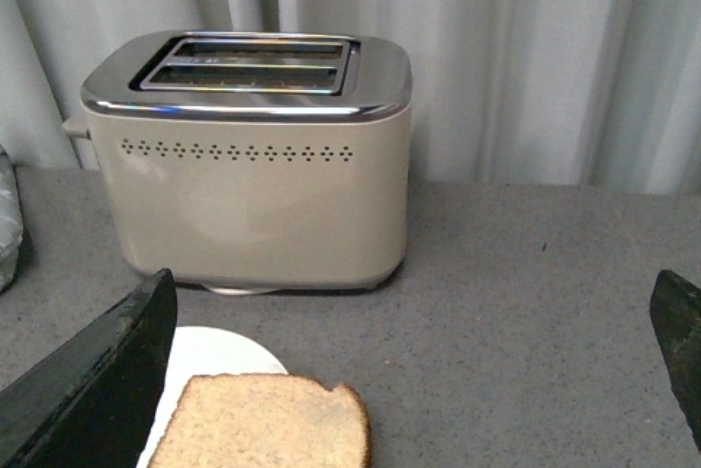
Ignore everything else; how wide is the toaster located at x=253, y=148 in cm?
23
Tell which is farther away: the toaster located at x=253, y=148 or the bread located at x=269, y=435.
toaster
